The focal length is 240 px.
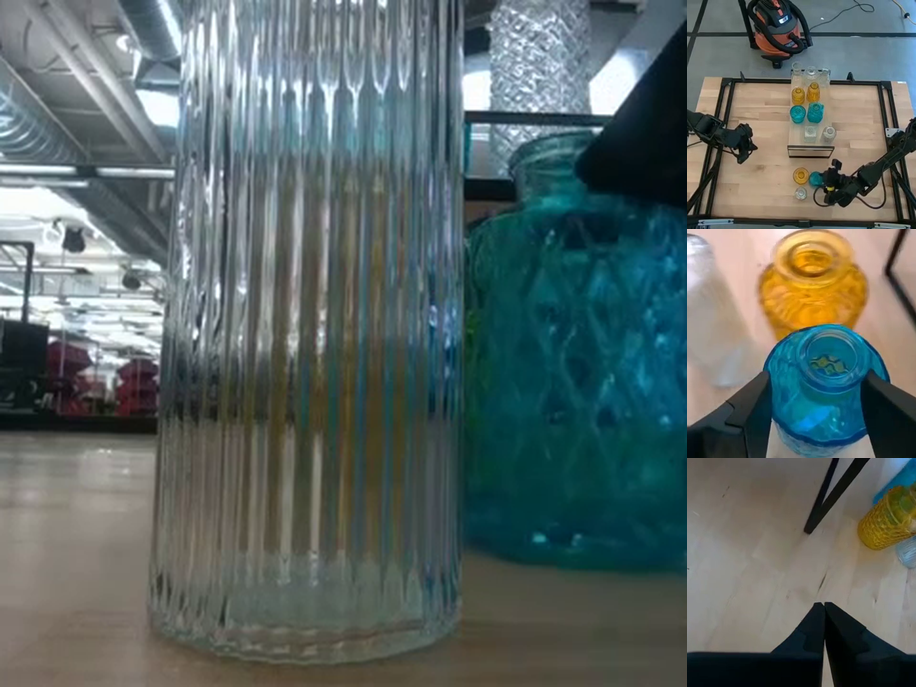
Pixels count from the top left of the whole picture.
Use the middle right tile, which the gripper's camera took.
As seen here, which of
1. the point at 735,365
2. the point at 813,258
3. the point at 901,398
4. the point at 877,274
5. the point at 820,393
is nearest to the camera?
the point at 901,398

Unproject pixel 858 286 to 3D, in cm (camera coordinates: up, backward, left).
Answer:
(3.1, -13.2, -3.1)

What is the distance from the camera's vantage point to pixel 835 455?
0.172 metres

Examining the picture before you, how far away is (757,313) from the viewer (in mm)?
236

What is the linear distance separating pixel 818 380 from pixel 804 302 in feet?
0.141

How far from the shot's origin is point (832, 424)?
97 mm

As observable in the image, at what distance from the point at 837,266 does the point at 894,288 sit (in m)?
0.141

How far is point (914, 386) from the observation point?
0.193 metres

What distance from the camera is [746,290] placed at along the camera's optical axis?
251mm

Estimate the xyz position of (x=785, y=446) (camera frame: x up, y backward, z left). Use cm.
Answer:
(-7.7, -17.7, 1.2)

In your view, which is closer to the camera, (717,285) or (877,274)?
(717,285)

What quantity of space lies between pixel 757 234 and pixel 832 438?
0.885ft

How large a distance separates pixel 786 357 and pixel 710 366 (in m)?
0.078

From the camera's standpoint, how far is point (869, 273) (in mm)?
253

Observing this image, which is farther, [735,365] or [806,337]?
[735,365]

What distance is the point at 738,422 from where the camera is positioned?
0.061 m

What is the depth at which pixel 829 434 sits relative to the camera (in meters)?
0.096

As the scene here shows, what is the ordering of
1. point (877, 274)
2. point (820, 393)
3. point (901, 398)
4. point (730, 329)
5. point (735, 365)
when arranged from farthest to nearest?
point (877, 274) > point (735, 365) > point (730, 329) > point (820, 393) > point (901, 398)

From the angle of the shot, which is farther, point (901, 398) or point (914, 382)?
point (914, 382)

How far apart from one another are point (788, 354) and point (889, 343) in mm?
135

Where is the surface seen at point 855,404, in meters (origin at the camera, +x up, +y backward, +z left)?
(-0.025, -0.099, -0.022)

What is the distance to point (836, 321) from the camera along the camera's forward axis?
0.419 feet
